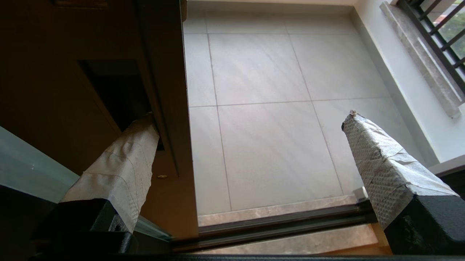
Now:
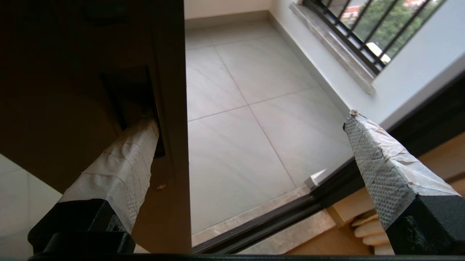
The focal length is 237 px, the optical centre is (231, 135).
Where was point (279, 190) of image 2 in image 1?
[326, 192]
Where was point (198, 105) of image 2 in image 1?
[262, 90]
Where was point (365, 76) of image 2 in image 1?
[452, 97]
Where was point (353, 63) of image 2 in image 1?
[441, 80]
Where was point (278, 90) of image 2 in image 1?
[345, 92]
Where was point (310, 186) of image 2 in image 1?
[358, 196]
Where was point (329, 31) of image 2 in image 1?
[420, 40]
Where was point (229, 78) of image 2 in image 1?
[298, 70]
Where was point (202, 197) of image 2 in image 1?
[250, 178]
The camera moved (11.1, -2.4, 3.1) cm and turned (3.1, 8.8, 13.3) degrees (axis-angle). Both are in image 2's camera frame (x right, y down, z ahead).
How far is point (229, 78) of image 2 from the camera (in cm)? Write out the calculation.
Same point in image 1: (298, 70)
Lens distortion: small
Without the rotation = (298, 70) rotated by (-3.1, -8.8, -13.3) degrees = (245, 76)
Disparity in x = 245 − 229 = 16 px
Pixels from centre = 245 − 231 = 14 px
Depth = (focal length × move right − pixels from centre × move ahead) ÷ disparity = (237 × 11.1 − 14 × 3.1) ÷ 16 = (2630.7 − 43.4) ÷ 16 = 2587.3 ÷ 16 = 161.7 cm
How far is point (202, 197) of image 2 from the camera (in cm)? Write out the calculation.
Same point in image 1: (250, 178)
Lens distortion: small
Without the rotation = (250, 178) rotated by (-3.1, -8.8, -13.3) degrees = (225, 190)
Disparity in x = 225 − 202 = 23 px
Pixels from centre = 225 − 231 = -6 px
Depth = (focal length × move right − pixels from centre × move ahead) ÷ disparity = (237 × 11.1 − (-6) × 3.1) ÷ 23 = (2630.7 − (-18.6)) ÷ 23 = 2649.3 ÷ 23 = 115.2 cm
